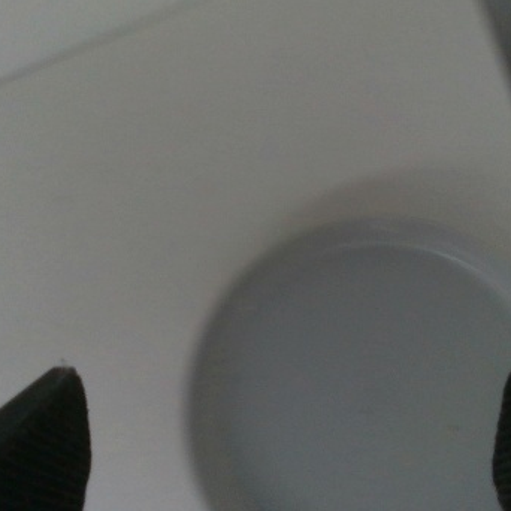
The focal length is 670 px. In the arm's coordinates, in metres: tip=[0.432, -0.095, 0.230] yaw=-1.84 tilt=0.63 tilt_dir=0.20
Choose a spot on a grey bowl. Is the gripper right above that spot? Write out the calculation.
Grey bowl: at (366, 371)
Going straight down, the gripper lands at: (414, 393)
Offset right in the image ≈ -0.024 m
Offset up in the image ≈ 0.010 m
Image right, in the arm's axes = (cos(yaw), sin(yaw)) = (cos(-1.84), sin(-1.84)) = (-0.266, -0.964)
Image up, in the arm's axes = (-sin(yaw), cos(yaw)) = (0.964, -0.266)
Move = offset right × image right + offset up × image up = -0.024 × (-0.266, -0.964) + 0.010 × (0.964, -0.266) = (0.016, 0.020) m
New position = tip + move = (0.432, -0.095) + (0.016, 0.020) = (0.448, -0.075) m
Distance to move = √(0.016² + 0.020²) = 0.026 m
Lined up (within 0.02 m)? 0.026 ≥ 0.02, so no
